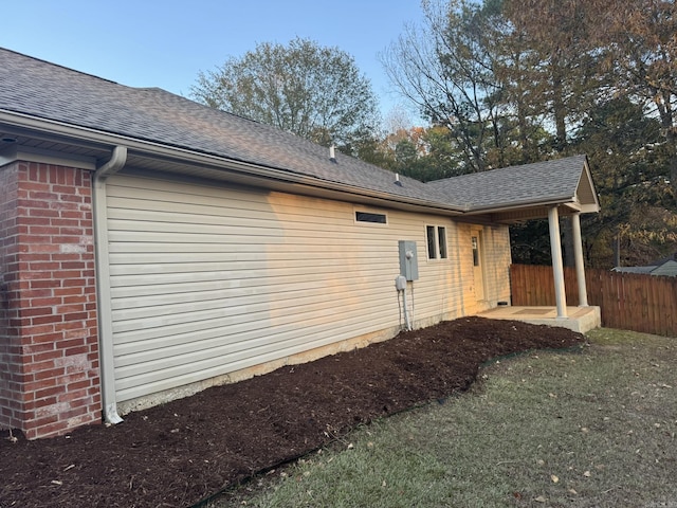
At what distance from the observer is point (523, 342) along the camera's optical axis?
7.64 m

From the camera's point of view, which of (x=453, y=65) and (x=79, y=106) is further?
(x=453, y=65)

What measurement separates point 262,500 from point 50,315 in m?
2.24

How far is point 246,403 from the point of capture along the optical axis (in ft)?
14.2

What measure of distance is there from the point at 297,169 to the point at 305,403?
3.20 m

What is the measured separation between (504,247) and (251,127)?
851cm

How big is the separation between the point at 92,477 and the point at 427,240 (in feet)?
25.6

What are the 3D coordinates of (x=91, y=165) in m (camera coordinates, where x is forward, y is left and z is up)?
(3.87, 2.19, 0.78)

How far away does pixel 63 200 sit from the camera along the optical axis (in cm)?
369

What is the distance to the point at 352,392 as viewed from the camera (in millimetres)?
4902

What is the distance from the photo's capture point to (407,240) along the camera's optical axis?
8812mm

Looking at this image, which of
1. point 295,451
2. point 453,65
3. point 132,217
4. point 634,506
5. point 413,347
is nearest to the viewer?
point 634,506

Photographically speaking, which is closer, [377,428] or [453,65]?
[377,428]

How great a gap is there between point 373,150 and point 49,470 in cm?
2274

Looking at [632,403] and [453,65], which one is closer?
[632,403]

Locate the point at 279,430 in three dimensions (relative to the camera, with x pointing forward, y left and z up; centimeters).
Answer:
(386, 52, -155)

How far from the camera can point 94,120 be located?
3895 millimetres

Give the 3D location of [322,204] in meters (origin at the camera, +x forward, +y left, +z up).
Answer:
(6.82, 0.26, 0.77)

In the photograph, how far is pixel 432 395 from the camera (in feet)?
16.9

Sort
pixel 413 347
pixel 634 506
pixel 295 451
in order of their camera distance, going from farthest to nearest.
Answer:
pixel 413 347 → pixel 295 451 → pixel 634 506

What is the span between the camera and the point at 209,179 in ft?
16.4

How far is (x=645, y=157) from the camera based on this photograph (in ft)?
50.2

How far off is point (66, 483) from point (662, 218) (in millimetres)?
18584
